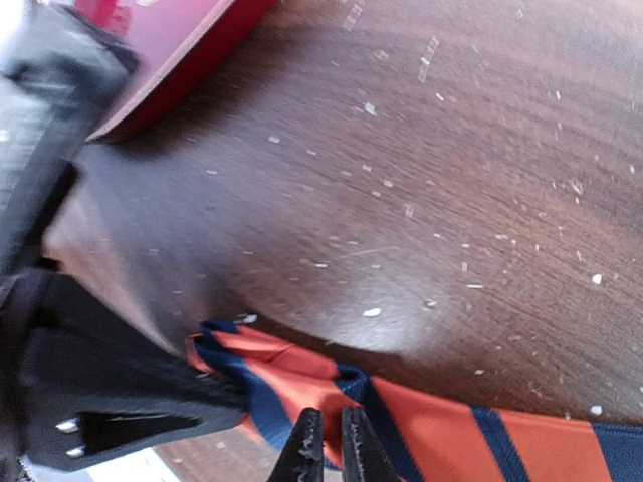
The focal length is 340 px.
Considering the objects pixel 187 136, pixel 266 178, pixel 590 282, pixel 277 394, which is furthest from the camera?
pixel 187 136

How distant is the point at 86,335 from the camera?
0.262 ft

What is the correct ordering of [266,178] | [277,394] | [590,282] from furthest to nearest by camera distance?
1. [266,178]
2. [277,394]
3. [590,282]

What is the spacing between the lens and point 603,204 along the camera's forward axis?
78 millimetres

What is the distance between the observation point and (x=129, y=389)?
7.9 cm

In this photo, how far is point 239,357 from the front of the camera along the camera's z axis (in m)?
0.117

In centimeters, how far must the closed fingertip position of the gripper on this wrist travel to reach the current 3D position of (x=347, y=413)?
1.1

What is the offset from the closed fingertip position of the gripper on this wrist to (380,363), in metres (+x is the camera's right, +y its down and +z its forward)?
(0.016, -0.014, 0.015)

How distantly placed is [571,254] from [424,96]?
0.224 ft

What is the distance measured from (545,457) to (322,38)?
0.170 meters

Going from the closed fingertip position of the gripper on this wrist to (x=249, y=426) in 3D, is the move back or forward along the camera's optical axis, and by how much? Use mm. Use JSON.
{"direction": "forward", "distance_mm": 22}

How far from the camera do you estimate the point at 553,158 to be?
8.5cm

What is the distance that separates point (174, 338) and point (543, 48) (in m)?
0.196

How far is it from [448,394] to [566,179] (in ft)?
0.249

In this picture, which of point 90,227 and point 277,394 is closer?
point 277,394

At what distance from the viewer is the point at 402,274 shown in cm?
10.5

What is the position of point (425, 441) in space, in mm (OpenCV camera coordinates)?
(31, 63, 91)

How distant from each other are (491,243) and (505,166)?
24mm

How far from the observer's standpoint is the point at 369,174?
0.112 meters

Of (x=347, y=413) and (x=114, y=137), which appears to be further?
(x=114, y=137)

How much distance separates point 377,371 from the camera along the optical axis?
0.107 metres

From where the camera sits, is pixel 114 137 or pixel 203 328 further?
pixel 114 137

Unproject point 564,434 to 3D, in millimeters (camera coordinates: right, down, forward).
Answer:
(73, 60, 75)

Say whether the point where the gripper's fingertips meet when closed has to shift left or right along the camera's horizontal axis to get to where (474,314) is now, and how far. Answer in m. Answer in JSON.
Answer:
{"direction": "right", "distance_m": 0.043}

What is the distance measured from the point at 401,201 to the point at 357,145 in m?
0.025

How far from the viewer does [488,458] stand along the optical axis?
82mm

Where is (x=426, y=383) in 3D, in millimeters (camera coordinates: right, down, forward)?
(32, 46, 100)
